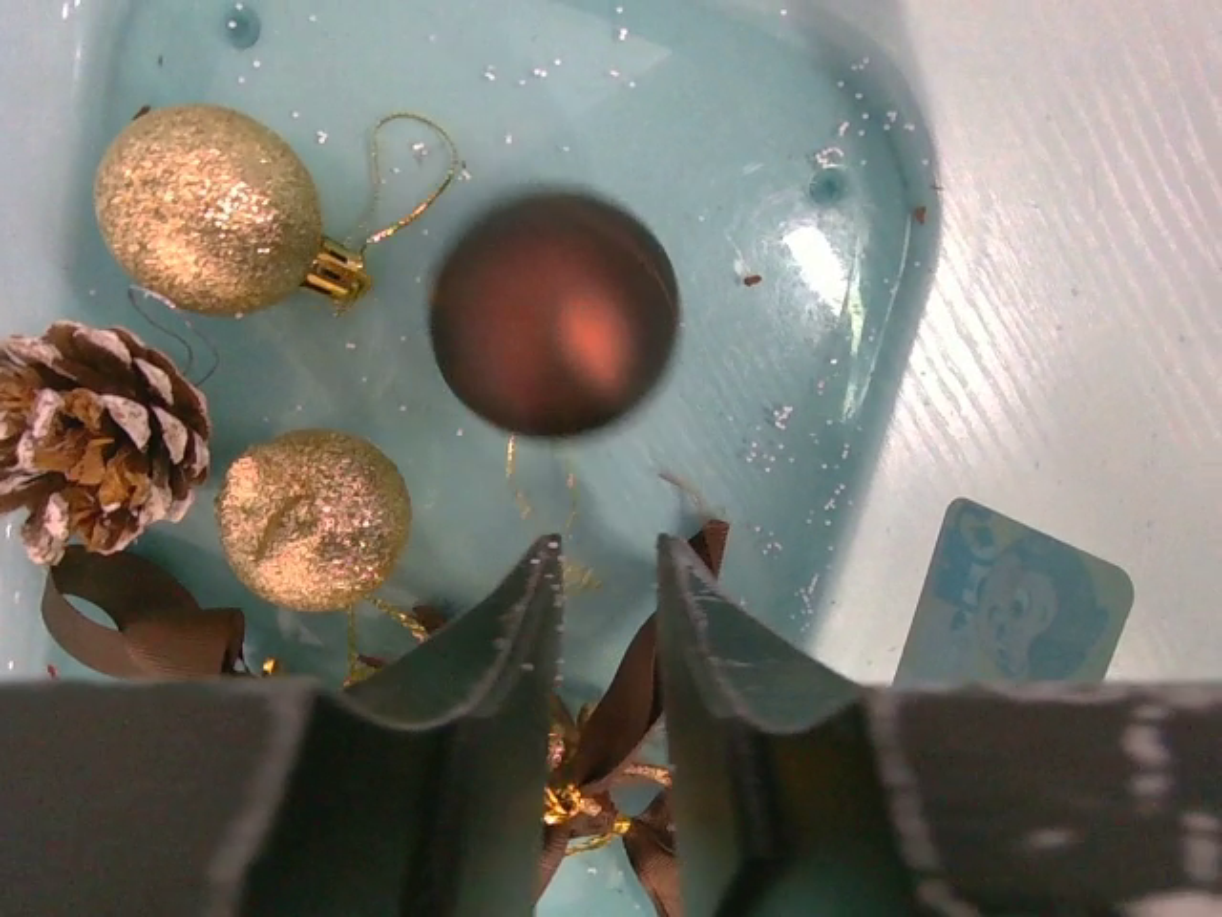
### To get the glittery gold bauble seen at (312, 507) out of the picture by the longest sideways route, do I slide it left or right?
right

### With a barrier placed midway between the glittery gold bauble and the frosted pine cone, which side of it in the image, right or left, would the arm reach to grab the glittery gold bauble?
right

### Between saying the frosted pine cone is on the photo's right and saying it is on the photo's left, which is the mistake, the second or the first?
the first

